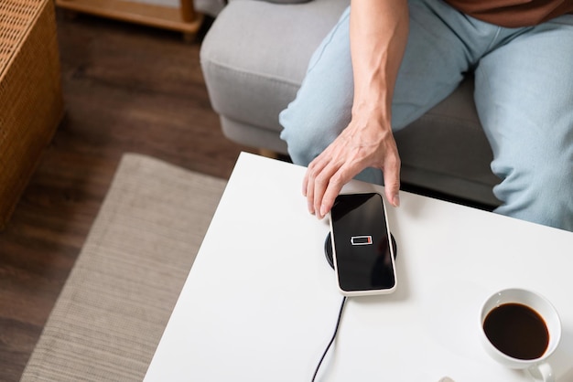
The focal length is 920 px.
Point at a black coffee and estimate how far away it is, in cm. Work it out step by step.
Pixel: (517, 331)
Opposite edges: (487, 315), (546, 346)
Apparent size = √((546 − 487)² + (346 − 315)²) = 67 px
Physical size ≈ 7.9 cm
Depth = focal length × physical size / apparent size = 920 × 7.9 / 67 = 108.5 cm
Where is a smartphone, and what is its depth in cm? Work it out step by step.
Pixel: (362, 245)
Opposite edges: (354, 194), (369, 294)
Apparent size = √((369 − 354)² + (294 − 194)²) = 101 px
Physical size ≈ 12.8 cm
Depth = focal length × physical size / apparent size = 920 × 12.8 / 101 = 116.6 cm
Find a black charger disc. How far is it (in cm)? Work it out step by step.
Pixel: (329, 249)
Opposite edges: (324, 250), (395, 245)
Apparent size = √((395 − 324)² + (250 − 245)²) = 71 px
Physical size ≈ 9.0 cm
Depth = focal length × physical size / apparent size = 920 × 9.0 / 71 = 116.6 cm
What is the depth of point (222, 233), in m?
1.18
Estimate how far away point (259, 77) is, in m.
1.50
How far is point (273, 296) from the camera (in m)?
1.14
